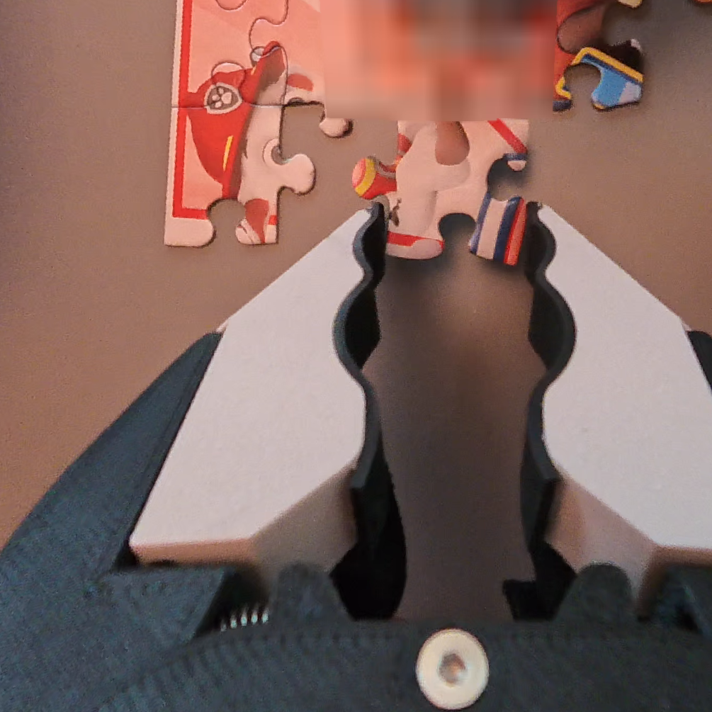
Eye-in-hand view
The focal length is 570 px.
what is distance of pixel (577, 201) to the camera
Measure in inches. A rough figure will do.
6in

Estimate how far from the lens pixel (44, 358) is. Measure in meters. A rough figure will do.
0.18m

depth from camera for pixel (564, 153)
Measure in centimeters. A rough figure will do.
14cm

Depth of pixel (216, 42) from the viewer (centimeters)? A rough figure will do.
16cm

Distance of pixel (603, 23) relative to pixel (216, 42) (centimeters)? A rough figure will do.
11cm

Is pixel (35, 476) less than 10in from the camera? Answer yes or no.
yes

